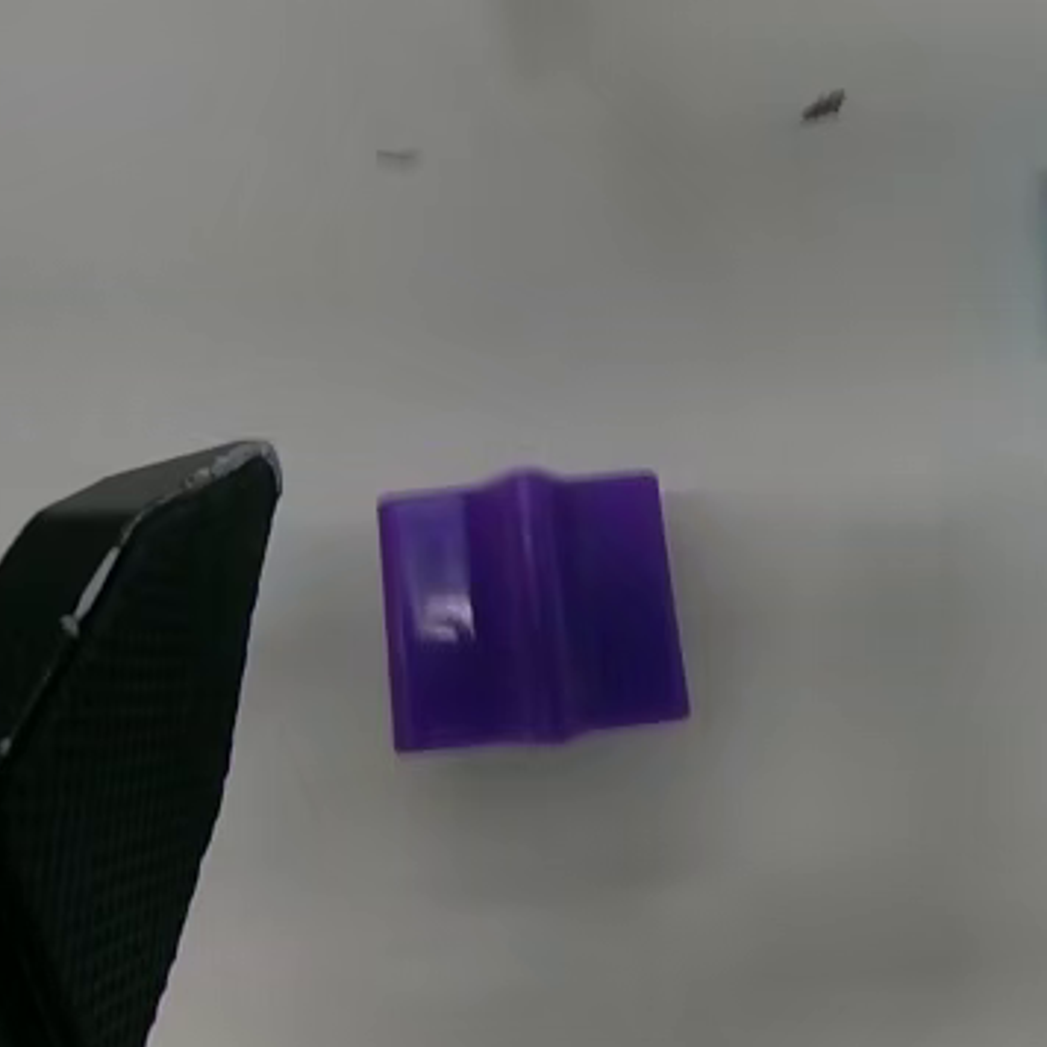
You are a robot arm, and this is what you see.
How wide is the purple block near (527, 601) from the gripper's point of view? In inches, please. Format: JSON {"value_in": 1.2}
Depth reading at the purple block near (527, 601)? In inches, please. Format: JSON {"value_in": 4.7}
